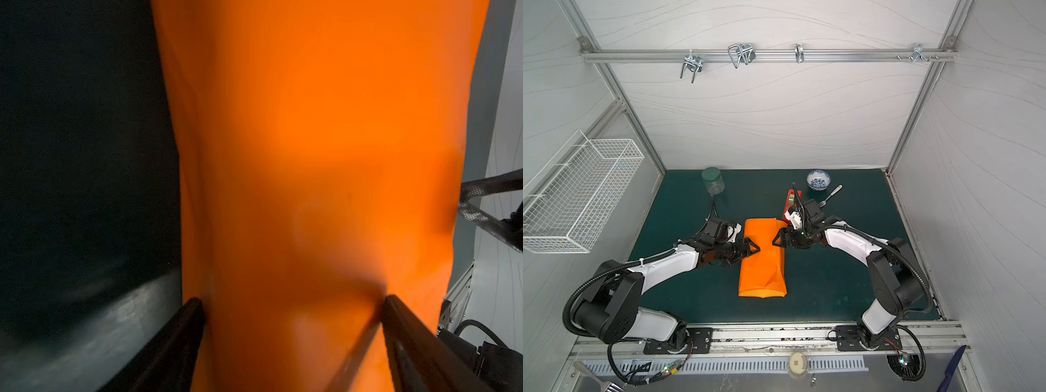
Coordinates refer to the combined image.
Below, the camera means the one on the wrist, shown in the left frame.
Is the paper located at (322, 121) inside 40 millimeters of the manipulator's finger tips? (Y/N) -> N
